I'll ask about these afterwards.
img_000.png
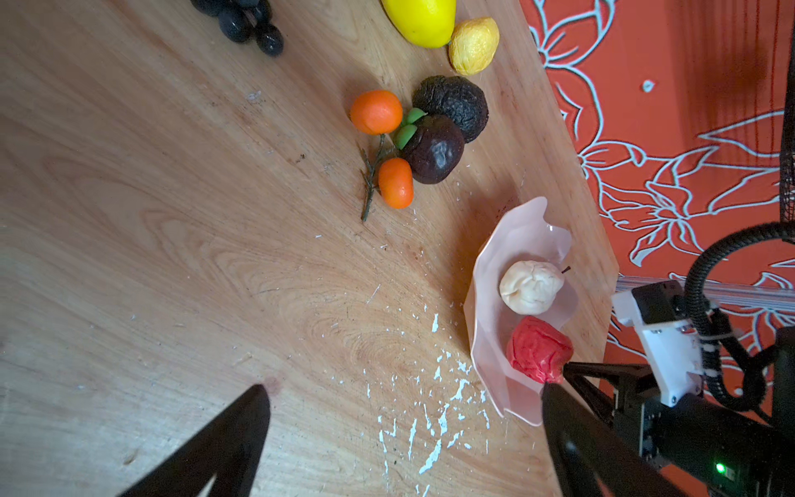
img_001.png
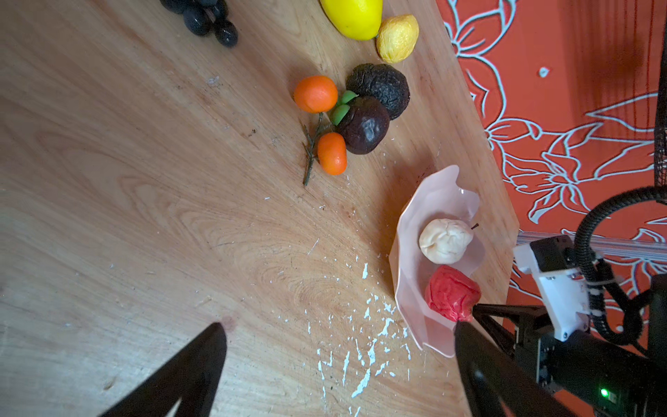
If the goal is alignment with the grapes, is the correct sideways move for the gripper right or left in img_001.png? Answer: Left
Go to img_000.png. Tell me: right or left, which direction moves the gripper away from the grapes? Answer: Right
